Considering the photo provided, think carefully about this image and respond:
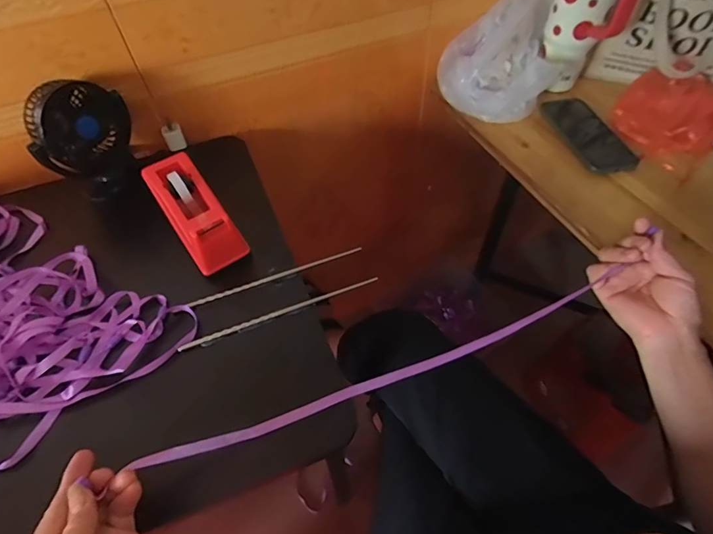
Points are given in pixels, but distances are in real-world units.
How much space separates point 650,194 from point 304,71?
53.3 centimetres

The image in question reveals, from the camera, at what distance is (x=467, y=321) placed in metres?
1.220

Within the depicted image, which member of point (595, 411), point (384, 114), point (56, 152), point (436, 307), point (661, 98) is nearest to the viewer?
point (56, 152)

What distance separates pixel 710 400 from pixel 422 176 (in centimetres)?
69.1

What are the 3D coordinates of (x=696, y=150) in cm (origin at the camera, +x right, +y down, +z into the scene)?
(50.2, -17.2, 62.2)

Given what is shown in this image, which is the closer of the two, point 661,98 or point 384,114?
point 661,98

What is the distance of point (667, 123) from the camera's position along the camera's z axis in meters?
0.671

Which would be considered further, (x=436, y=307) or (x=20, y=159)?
(x=436, y=307)

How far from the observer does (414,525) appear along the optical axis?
0.488 meters

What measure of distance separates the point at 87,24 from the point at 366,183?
548 millimetres

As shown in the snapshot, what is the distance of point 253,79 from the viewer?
2.080ft

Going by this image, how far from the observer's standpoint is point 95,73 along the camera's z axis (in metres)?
0.542

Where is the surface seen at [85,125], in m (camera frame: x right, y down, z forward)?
(-0.338, -0.176, 0.517)

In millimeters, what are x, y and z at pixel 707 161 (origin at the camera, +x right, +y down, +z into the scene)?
(513, -155, 616)

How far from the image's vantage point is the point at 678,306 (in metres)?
0.419

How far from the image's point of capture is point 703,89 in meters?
0.645

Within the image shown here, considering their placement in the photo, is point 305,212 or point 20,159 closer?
point 20,159

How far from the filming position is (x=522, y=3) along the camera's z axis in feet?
2.233

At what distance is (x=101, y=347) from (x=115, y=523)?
0.609 ft

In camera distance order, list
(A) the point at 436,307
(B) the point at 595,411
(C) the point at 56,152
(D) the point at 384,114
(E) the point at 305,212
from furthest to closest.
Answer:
(A) the point at 436,307 → (B) the point at 595,411 → (E) the point at 305,212 → (D) the point at 384,114 → (C) the point at 56,152

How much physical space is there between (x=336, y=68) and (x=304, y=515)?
991 mm

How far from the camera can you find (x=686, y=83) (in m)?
0.631

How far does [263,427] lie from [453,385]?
249 millimetres
